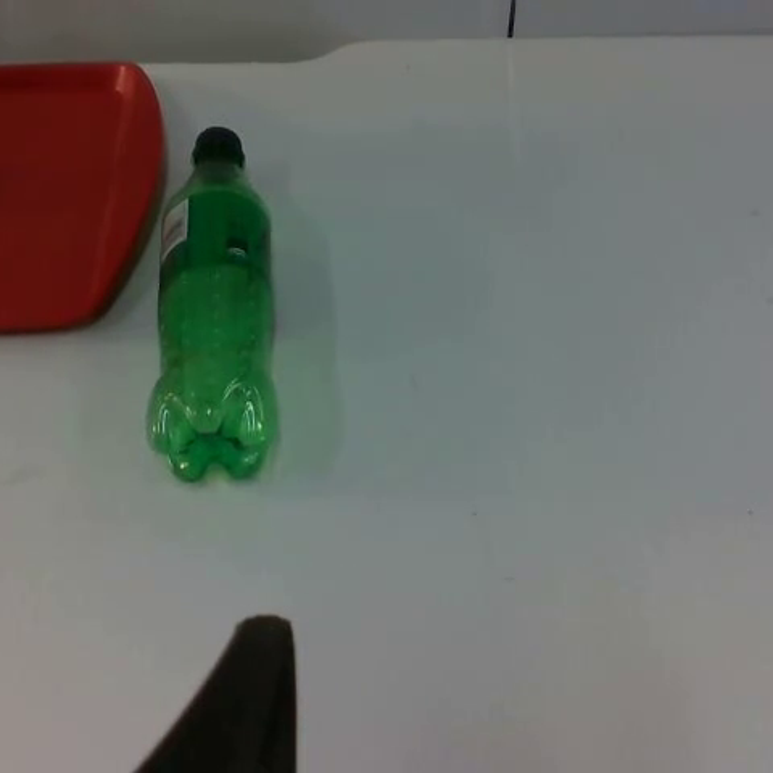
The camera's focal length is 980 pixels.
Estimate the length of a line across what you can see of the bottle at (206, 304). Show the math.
True span ≈ 5.8 cm
Edges: (158, 304), (272, 304)
Span in pixels = 272 − 158 = 114 px
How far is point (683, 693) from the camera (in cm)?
40.5
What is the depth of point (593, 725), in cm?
39.7
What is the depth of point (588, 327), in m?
0.537
